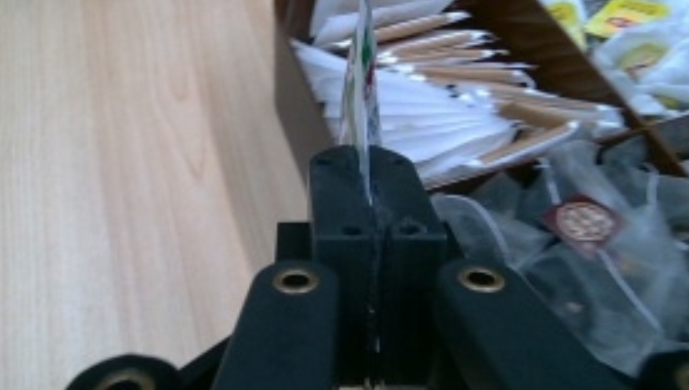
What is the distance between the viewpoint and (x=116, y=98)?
0.864ft

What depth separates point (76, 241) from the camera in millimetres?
223

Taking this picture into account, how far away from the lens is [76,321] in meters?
0.21

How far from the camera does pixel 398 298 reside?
0.08 metres

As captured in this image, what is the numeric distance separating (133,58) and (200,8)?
0.05m

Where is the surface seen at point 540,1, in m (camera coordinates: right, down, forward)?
(0.092, -0.091, 0.255)

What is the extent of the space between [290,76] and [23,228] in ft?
0.43

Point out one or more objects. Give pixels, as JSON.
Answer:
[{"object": "thin white sachet", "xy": [360, 66]}]

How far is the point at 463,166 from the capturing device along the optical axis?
19.9 centimetres

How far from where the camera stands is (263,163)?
0.830 ft

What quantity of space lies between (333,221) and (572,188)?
0.453 ft

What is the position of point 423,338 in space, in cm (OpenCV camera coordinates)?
(1.2, 2.1, 8.4)

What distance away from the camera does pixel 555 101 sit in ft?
0.72

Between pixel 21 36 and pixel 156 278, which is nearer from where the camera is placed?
pixel 156 278

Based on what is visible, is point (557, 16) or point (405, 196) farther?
point (557, 16)

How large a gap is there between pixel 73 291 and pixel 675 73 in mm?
276

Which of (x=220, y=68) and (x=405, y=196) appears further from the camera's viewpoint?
(x=220, y=68)

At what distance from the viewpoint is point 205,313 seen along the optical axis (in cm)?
21.4
